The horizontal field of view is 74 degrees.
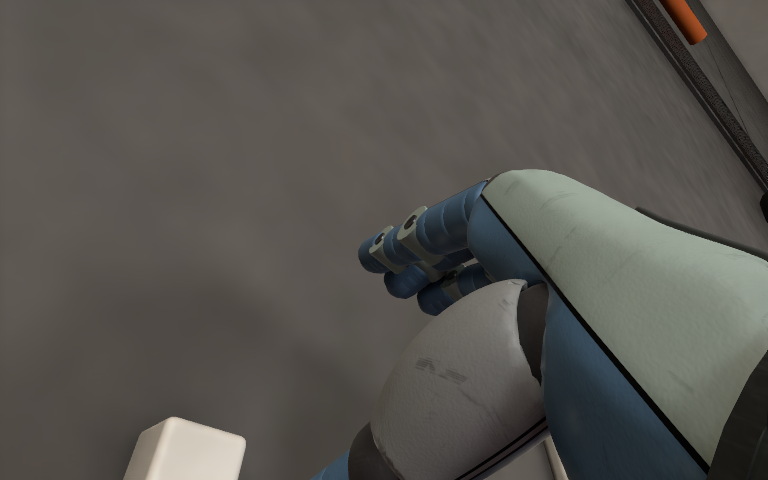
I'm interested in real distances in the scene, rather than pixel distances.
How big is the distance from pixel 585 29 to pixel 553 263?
107.4 centimetres

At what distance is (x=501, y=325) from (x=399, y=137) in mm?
323

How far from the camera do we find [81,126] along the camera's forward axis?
22.1 centimetres

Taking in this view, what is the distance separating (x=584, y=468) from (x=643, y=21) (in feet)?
5.905

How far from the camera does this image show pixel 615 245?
0.070 meters

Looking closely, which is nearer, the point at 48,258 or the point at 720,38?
the point at 48,258

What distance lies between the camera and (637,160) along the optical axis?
82.7 cm

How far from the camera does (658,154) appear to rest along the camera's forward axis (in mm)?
948

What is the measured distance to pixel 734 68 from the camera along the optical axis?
421.5cm

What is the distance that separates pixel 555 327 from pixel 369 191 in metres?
0.271

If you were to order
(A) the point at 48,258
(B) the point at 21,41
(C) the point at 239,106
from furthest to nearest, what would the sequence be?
1. (C) the point at 239,106
2. (B) the point at 21,41
3. (A) the point at 48,258

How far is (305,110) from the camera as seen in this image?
0.326m

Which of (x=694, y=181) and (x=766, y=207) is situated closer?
(x=694, y=181)

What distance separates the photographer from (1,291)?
17.6 centimetres

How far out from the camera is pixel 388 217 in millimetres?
335

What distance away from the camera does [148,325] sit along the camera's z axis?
204mm

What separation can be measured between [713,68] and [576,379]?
331.5cm

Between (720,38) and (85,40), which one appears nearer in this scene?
(85,40)

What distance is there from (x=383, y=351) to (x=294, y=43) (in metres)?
0.217

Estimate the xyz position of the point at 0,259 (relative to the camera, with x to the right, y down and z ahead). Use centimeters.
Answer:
(-13.6, 0.7, 18.0)

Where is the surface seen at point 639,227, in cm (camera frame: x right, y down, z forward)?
(3.8, -0.2, 7.6)

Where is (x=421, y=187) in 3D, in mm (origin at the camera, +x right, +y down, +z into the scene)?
(28, -39, 376)

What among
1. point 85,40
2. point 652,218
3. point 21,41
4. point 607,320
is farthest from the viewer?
point 85,40
